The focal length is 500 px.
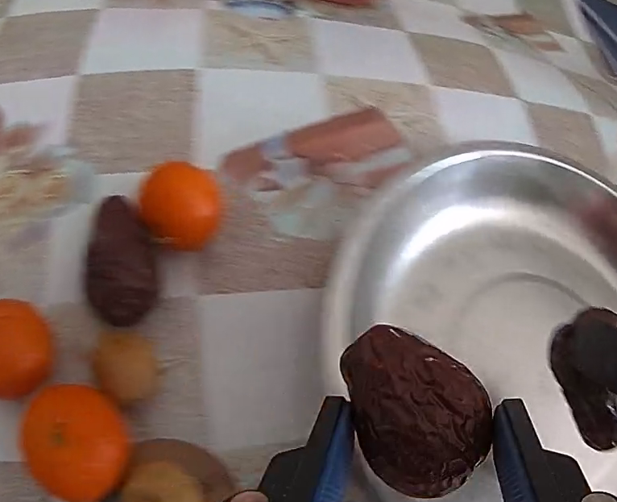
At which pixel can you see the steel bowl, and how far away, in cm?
(410,230), 22.3 cm

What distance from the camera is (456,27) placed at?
340 millimetres

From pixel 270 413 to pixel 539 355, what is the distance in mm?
135

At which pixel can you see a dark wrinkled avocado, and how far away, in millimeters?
[418, 415], 106 millimeters

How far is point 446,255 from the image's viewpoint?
235 mm

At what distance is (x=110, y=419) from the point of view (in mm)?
149

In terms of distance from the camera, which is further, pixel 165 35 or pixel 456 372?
pixel 165 35

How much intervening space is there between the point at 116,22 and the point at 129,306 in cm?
18.7

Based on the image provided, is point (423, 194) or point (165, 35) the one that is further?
point (165, 35)

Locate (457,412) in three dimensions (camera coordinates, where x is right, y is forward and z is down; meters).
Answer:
(0.034, 0.106, 0.038)

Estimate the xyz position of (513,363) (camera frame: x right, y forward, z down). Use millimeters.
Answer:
(96, 217, 54)

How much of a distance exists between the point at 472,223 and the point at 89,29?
9.81 inches

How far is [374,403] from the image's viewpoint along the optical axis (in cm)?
10.9

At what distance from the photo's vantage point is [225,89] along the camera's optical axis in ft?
0.82

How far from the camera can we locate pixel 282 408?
187 millimetres

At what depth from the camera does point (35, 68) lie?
0.24 meters

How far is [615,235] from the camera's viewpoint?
0.25 meters

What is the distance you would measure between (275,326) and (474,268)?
0.10 metres

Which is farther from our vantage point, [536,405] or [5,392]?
[536,405]
